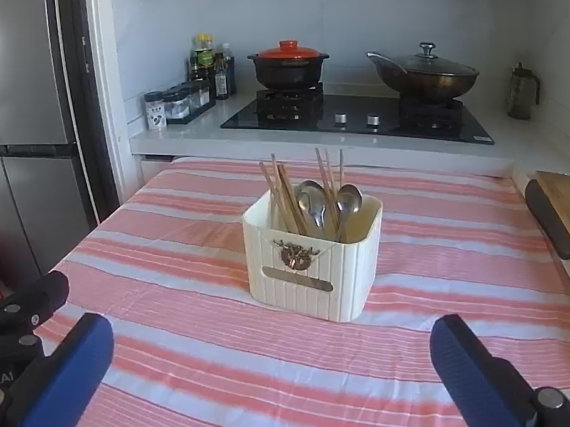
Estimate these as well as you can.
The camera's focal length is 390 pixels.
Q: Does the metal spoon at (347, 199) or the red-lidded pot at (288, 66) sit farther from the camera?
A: The red-lidded pot.
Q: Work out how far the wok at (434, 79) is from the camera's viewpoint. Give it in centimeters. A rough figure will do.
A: Approximately 92 centimeters.
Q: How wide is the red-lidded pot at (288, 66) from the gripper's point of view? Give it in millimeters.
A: Somewhere near 202 millimeters.
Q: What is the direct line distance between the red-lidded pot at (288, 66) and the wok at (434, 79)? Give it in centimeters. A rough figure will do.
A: About 42 centimeters.
